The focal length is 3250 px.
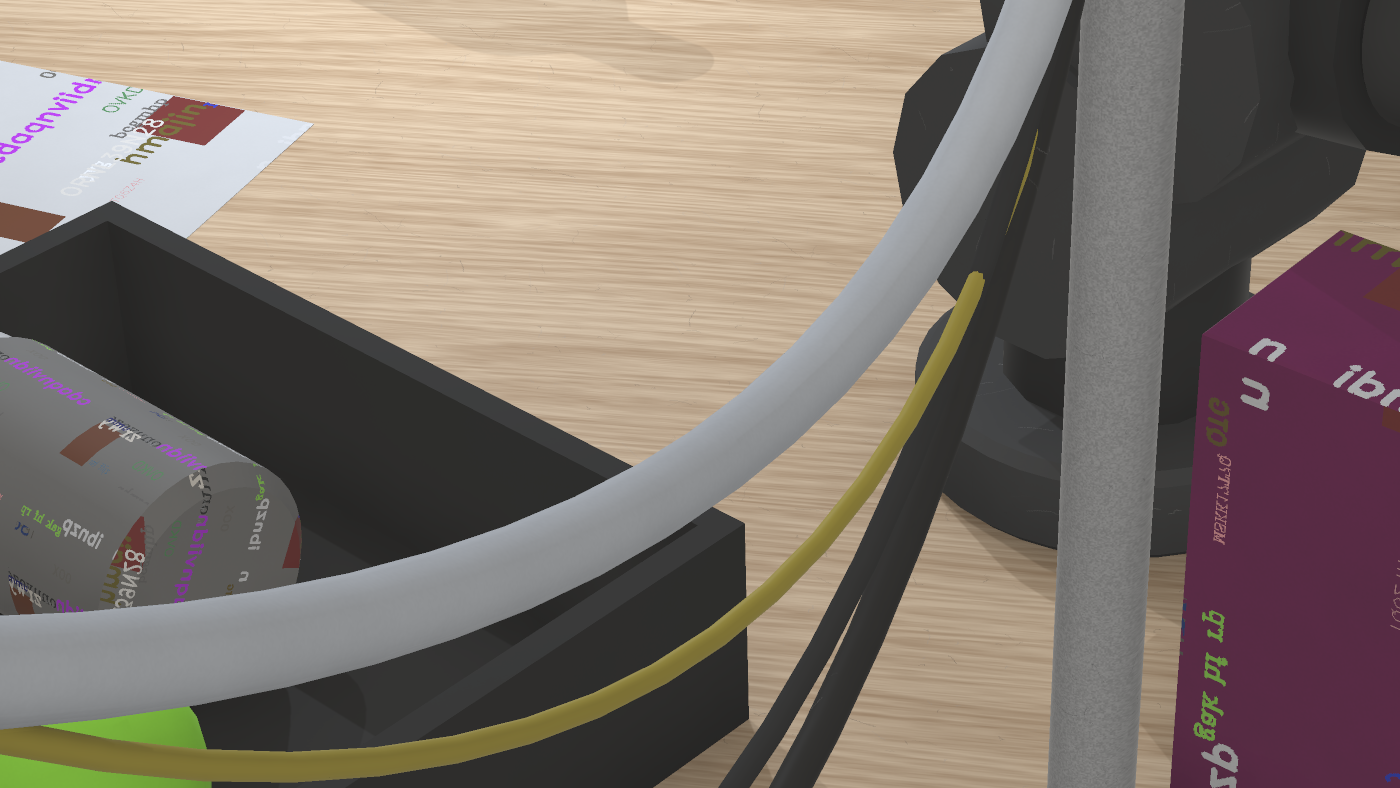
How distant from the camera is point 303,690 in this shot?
40.35 inches

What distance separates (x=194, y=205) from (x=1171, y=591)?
44.5 cm

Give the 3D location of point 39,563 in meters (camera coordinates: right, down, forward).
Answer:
(-0.202, 0.052, 0.990)

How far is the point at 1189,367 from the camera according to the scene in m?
1.071

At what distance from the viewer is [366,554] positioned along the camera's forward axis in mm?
1085

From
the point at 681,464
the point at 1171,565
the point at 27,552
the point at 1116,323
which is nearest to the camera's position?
the point at 681,464

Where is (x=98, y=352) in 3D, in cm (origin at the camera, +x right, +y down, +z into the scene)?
(-21.3, -1.5, 115.2)

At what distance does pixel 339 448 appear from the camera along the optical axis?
3.579 ft

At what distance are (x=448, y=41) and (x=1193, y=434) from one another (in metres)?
0.458

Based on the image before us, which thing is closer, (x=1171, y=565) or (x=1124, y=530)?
(x=1124, y=530)

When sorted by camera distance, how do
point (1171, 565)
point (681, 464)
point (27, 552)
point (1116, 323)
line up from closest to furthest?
point (681, 464) < point (1116, 323) < point (27, 552) < point (1171, 565)

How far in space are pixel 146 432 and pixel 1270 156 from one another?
0.359m

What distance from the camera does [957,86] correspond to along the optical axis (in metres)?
1.030

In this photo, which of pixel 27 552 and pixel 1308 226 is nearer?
pixel 27 552

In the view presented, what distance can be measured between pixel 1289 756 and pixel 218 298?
1.310ft

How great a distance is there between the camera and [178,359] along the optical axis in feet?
3.736

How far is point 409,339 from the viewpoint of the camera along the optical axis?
1203 millimetres

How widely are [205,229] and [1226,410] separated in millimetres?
519

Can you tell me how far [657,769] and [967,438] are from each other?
0.173 m

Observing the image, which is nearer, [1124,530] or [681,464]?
[681,464]

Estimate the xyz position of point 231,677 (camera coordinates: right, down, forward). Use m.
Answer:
(-0.057, 0.034, 0.393)

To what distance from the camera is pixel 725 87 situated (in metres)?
1.363

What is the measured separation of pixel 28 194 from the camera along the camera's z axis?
1301mm
